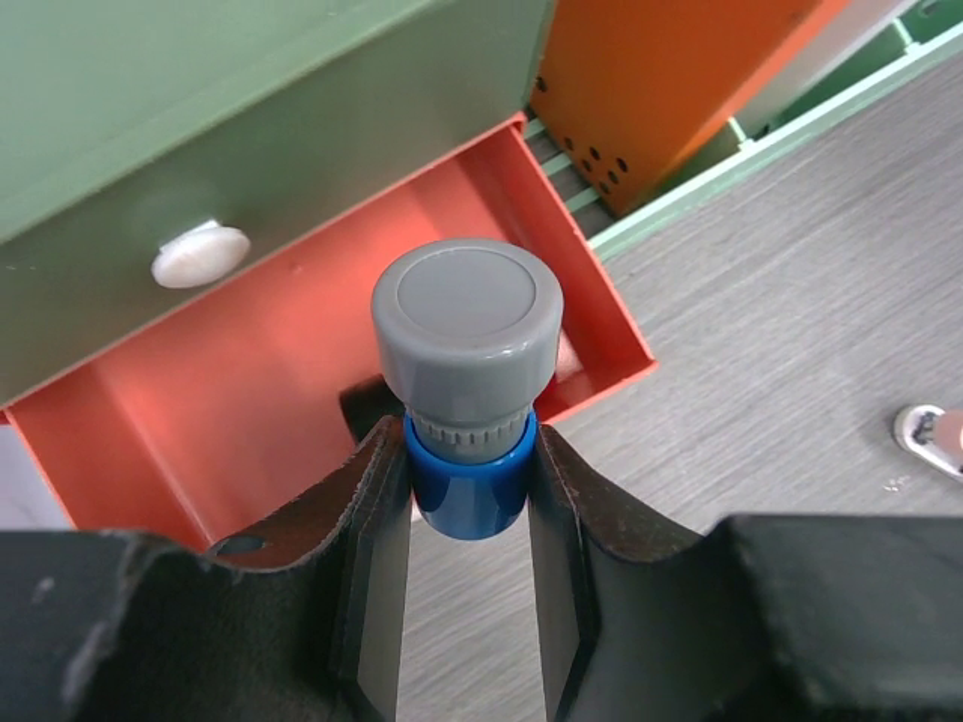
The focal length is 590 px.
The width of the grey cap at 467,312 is 2.9 cm.
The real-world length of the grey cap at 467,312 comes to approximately 4.2 cm.
